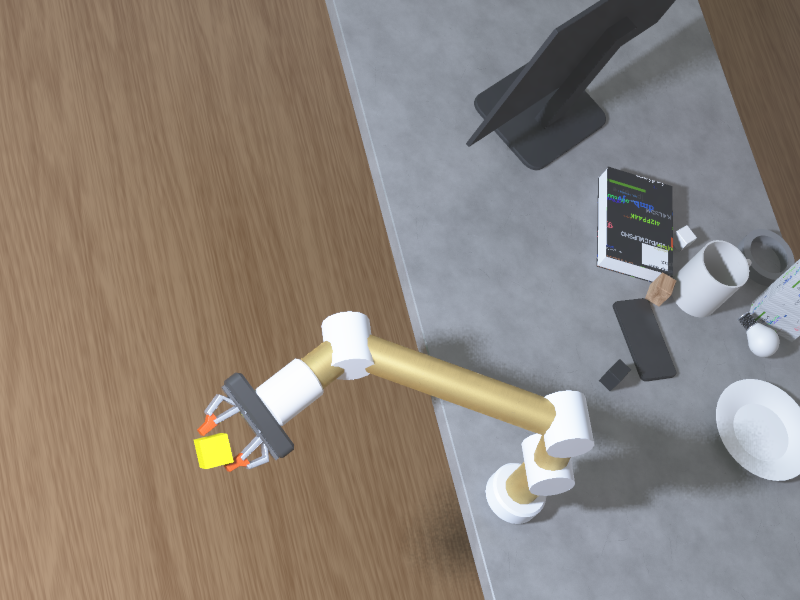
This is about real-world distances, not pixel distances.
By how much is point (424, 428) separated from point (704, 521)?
0.854 metres

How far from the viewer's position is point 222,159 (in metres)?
4.135

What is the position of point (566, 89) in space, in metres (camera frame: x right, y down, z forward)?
(0.282, -0.357, 3.465)

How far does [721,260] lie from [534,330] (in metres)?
0.380

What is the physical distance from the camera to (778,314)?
3.504 m

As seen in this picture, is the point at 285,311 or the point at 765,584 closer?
the point at 765,584

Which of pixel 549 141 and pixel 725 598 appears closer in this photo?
pixel 725 598

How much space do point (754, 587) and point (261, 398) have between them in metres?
0.917

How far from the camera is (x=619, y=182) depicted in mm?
3522

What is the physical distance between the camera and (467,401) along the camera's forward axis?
2.915m

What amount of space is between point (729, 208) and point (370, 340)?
3.257ft

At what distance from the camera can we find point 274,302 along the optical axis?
13.185ft

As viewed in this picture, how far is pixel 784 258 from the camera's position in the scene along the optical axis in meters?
3.619

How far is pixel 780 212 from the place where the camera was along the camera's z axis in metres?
4.680

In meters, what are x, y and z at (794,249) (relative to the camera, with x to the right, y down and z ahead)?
(0.895, -0.115, 4.641)

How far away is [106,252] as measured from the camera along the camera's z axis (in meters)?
3.922

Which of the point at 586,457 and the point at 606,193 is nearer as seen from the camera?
the point at 586,457
